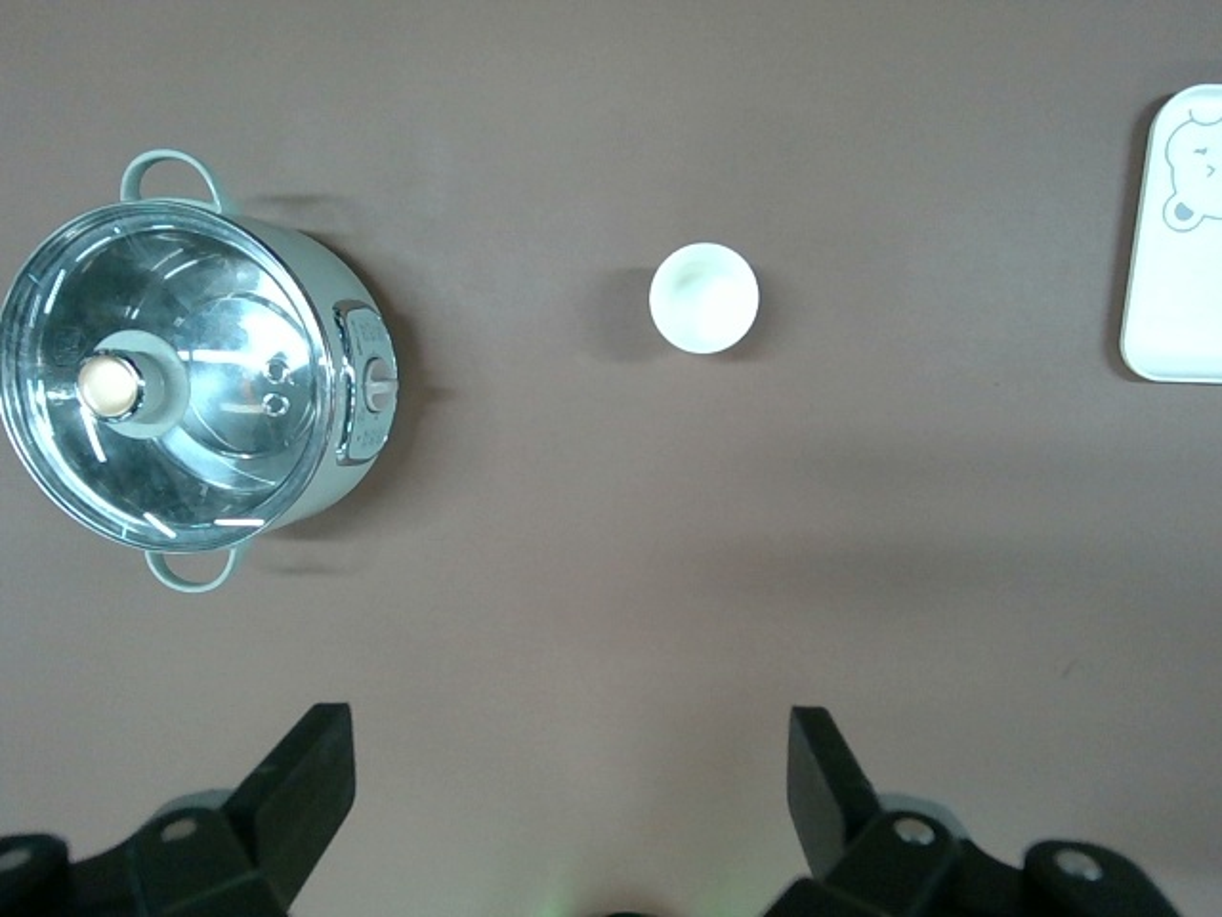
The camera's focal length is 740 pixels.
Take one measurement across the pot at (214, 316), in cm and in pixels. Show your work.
Real span ~ 26.0 cm
Opposite edges: (59, 503), (318, 244)
Span in pixels = sqrt((318 - 59)**2 + (503 - 244)**2) = 366 px
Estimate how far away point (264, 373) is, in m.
0.581
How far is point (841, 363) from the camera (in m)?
0.608
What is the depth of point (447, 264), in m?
0.615
